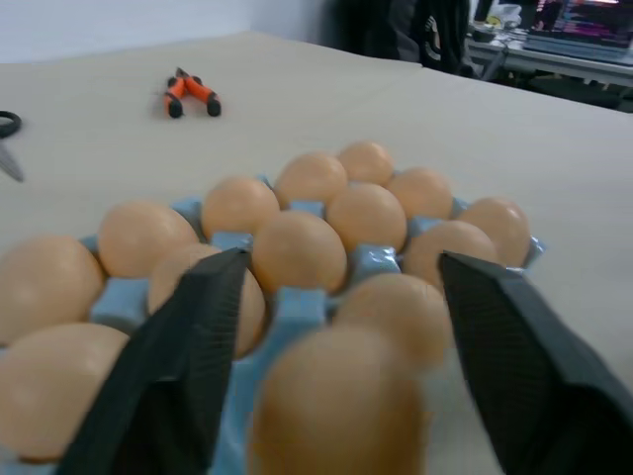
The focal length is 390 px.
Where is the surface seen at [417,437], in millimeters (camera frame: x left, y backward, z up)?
(-22, -85, -44)

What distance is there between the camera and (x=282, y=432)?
8.1 cm

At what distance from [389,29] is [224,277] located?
3.548ft

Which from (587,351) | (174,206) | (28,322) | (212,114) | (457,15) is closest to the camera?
(587,351)

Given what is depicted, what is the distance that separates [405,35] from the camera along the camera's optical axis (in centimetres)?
99.8

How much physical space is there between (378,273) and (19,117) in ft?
1.272

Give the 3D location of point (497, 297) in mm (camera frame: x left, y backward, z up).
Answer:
(-35, -74, -11)

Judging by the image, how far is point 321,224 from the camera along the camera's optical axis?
0.555 feet

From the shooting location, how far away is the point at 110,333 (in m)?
0.129

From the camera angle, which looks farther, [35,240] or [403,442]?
[35,240]

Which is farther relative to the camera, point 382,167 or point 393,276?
point 382,167

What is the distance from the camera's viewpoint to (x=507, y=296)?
7.2 cm

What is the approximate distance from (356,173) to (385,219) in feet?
0.249

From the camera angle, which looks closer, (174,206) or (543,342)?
(543,342)

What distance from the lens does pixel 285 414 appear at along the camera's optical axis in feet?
0.274

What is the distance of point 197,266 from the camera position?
86mm

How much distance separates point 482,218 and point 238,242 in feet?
0.418

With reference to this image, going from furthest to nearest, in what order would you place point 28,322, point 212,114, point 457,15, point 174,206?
point 457,15
point 212,114
point 174,206
point 28,322

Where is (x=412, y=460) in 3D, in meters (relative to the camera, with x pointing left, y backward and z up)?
(-0.020, -0.081, -0.047)

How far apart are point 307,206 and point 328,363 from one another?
0.126 meters

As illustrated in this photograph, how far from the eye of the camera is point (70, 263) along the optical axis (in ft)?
0.493

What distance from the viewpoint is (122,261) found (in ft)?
0.519

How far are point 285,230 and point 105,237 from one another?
7.5 centimetres
